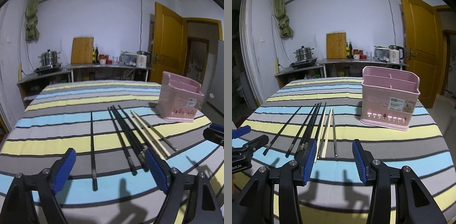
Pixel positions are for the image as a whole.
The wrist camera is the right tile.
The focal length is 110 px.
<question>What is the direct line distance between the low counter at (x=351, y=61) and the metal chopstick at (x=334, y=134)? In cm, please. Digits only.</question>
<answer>116</answer>
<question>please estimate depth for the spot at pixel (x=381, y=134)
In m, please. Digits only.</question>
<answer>0.25</answer>
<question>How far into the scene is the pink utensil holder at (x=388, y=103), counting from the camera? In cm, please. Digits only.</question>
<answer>24</answer>
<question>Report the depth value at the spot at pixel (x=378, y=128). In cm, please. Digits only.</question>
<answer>27</answer>
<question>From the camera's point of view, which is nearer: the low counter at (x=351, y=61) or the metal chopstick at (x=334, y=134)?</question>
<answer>metal chopstick</answer>
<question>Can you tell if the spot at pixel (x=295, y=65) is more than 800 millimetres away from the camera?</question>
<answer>yes</answer>
